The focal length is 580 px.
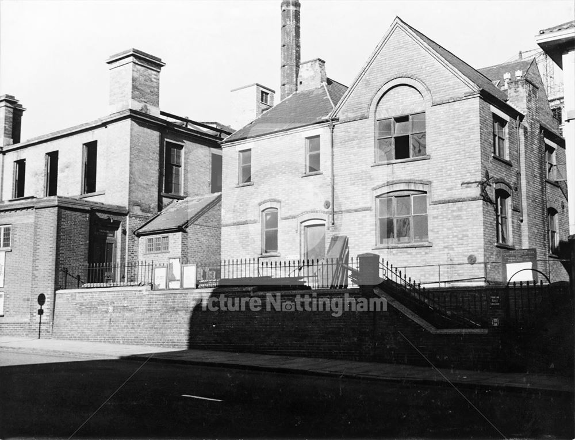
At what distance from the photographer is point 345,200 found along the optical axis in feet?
73.9

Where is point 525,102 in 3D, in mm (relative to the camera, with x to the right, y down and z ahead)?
(9607, -4751, 23484)

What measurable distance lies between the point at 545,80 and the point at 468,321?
858 inches

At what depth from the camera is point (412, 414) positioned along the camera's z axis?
8.80 metres

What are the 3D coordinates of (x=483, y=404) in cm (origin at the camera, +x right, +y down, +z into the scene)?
(340, 319, 1009)

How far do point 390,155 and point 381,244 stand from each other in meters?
3.33

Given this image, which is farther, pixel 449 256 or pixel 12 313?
pixel 12 313

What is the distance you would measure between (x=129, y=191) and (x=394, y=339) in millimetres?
16288

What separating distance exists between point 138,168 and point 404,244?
45.0 ft

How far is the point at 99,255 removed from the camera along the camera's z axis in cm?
2575

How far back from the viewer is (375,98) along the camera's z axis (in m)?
22.2

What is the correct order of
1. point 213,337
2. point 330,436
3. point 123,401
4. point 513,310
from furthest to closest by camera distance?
point 213,337 > point 513,310 > point 123,401 > point 330,436

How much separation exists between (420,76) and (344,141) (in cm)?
375

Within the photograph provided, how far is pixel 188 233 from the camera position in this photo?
25.8m

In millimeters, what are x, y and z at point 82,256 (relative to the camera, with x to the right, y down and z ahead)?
(-8515, 1505, 24203)

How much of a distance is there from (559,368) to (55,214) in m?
18.7

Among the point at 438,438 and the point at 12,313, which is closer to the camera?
the point at 438,438

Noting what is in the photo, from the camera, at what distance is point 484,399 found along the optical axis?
1062cm

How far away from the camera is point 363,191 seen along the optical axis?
72.5ft

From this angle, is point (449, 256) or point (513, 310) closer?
point (513, 310)

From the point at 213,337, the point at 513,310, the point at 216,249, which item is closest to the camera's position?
the point at 513,310

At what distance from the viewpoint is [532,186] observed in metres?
23.5

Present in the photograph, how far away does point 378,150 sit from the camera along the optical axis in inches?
869
